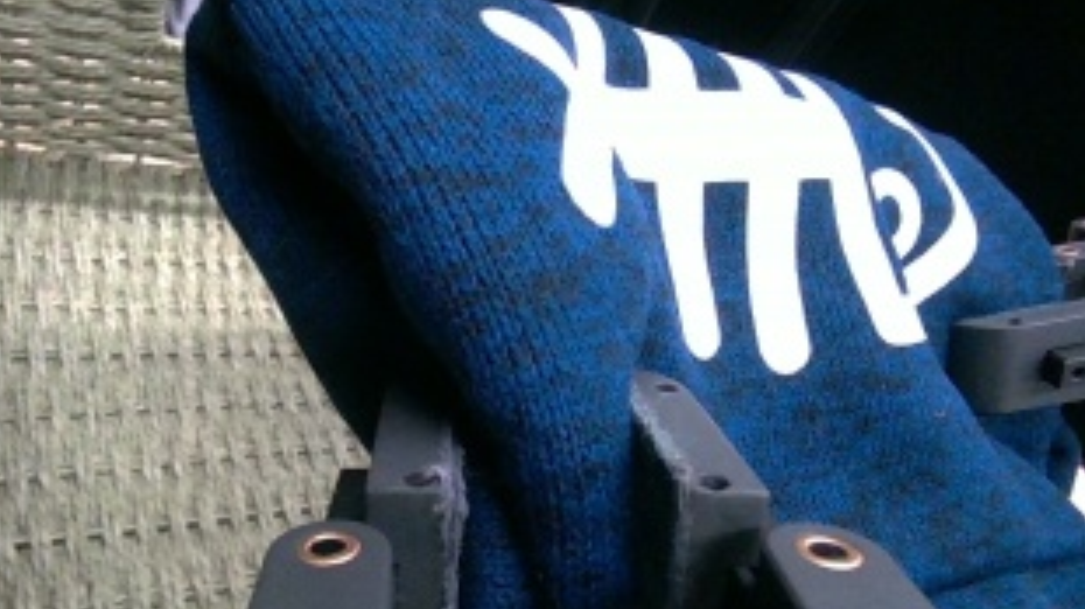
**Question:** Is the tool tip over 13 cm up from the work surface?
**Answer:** yes

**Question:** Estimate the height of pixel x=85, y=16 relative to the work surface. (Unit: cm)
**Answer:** about 7.3 cm

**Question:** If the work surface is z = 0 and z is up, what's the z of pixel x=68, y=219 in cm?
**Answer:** about 0.0 cm

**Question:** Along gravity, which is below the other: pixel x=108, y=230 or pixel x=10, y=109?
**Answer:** pixel x=108, y=230

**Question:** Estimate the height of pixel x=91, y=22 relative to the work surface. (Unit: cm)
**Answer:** about 7.2 cm

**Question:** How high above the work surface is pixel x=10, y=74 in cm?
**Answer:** about 4.3 cm

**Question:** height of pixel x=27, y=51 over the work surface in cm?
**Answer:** about 5.5 cm

